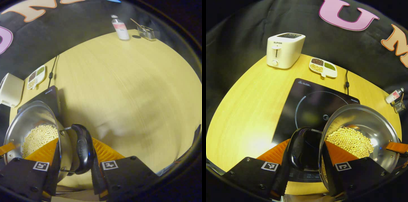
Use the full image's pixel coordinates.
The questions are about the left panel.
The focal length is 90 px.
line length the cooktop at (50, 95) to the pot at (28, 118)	0.12m
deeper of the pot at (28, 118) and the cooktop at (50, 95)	the cooktop
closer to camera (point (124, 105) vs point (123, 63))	point (124, 105)
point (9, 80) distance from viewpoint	0.33m
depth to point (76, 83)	0.34m
